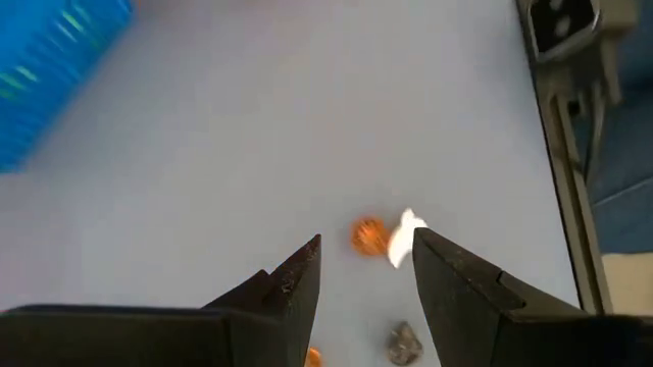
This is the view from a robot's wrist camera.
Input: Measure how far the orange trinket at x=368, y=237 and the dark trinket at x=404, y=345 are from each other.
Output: That's roughly 2.6 inches.
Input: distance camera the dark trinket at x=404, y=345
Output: Approximately 7.6 inches.
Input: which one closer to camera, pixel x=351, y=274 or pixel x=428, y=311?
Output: Pretty sure it's pixel x=428, y=311.
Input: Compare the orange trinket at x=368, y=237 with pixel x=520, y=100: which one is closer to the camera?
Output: The orange trinket at x=368, y=237 is in front.
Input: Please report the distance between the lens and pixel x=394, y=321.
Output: 7.9 inches.
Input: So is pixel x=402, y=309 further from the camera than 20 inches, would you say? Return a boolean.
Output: false
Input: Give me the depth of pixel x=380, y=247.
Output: Depth: 7.8 inches.
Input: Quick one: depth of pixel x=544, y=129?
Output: 8.9 inches or so.
